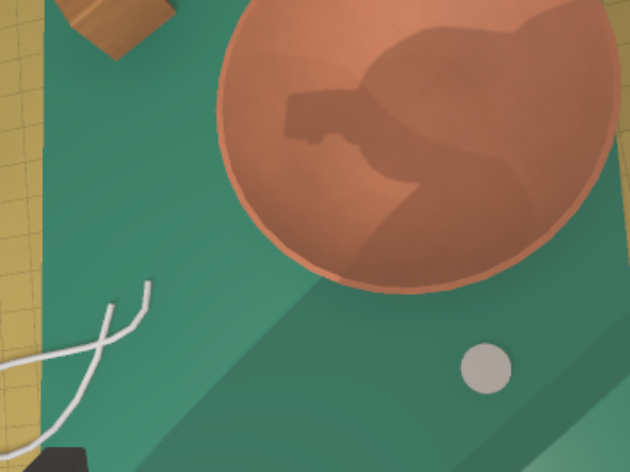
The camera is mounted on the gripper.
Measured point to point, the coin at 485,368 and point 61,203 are 9.9 inches apart.
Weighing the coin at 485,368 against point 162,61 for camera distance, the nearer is the coin at 485,368.
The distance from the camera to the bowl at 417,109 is 12.8 inches.
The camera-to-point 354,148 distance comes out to 13.0 inches.
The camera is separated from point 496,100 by 12.4 inches.
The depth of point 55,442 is 13.8 inches.
